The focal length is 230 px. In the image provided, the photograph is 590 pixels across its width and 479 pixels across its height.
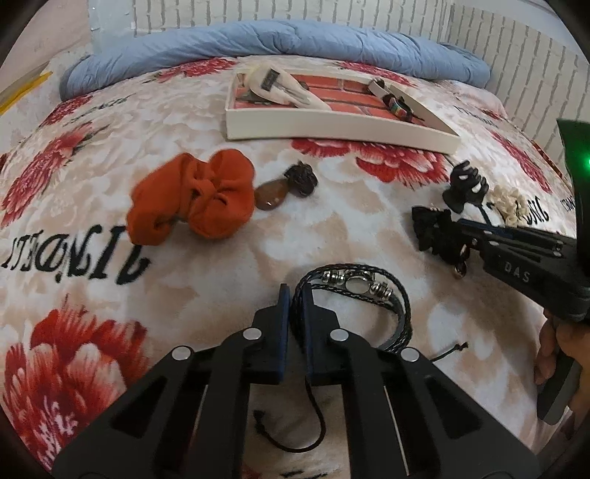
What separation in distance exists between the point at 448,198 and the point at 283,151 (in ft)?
0.606

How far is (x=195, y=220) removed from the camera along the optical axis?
0.127 m

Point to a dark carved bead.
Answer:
(303,179)

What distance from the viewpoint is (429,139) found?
25.2 centimetres

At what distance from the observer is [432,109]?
405 millimetres

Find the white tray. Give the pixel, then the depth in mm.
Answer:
[332,129], 230 mm

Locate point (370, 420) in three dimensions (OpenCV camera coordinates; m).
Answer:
(0.019, 0.046, 0.040)

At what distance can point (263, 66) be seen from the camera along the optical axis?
25.5 centimetres

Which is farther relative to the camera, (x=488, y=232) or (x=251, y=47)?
(x=251, y=47)

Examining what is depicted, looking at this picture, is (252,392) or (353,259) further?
(353,259)

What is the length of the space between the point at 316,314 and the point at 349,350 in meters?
0.025

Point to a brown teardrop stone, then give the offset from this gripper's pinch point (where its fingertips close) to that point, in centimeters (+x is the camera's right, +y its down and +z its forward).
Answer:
[272,194], offset (-1.7, -6.6, 4.4)

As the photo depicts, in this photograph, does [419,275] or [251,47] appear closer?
[419,275]

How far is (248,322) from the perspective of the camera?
11.7 centimetres

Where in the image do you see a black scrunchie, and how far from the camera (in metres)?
[430,228], 0.153 metres

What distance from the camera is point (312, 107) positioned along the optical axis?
0.280m

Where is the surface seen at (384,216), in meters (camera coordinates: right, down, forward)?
(0.074, -0.015, 0.178)

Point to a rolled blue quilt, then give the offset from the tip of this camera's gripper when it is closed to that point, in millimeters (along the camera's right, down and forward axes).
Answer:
[277,41], offset (-63, -709, 449)

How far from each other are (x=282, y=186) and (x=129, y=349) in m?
0.160

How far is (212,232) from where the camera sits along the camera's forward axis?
0.435ft

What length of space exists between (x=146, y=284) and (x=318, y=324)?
0.362ft

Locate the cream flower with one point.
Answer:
(511, 205)

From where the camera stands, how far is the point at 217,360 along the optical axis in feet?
0.201
